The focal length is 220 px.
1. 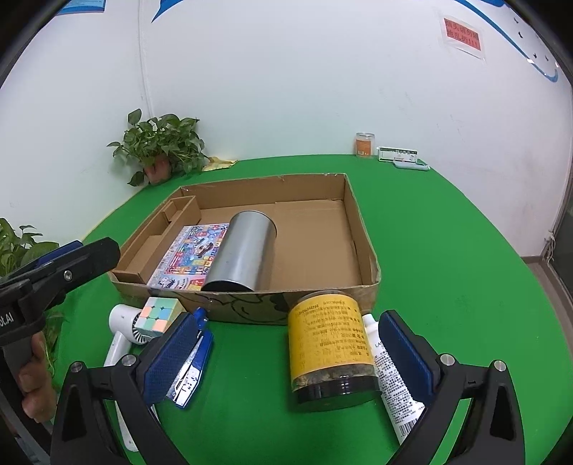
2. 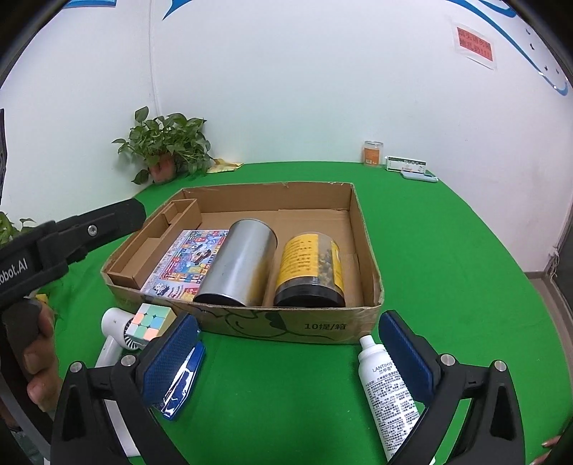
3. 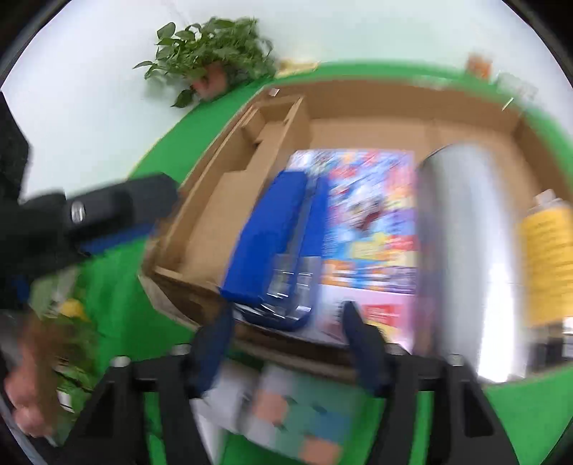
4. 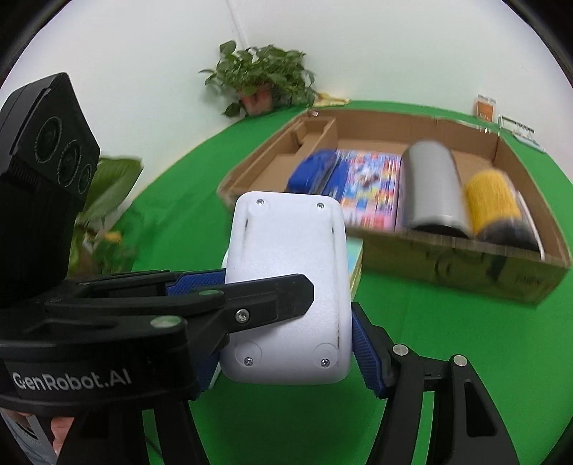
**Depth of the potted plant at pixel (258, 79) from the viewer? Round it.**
It's about 26 in away.

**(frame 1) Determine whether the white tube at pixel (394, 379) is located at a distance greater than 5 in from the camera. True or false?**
true

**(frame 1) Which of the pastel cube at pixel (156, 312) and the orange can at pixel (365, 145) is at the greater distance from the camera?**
The orange can is further away.

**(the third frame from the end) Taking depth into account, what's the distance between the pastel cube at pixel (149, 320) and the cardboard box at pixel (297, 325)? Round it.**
About 7 in.

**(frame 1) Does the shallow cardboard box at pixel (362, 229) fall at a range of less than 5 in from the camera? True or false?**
false

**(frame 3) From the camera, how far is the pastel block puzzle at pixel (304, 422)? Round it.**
It's 4 in away.

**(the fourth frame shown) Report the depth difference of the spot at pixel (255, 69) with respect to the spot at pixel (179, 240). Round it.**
It's 11 in deeper.

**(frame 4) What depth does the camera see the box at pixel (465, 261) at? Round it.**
6 in from the camera.

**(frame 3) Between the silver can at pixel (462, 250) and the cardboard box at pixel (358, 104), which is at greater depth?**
The cardboard box lies farther out.

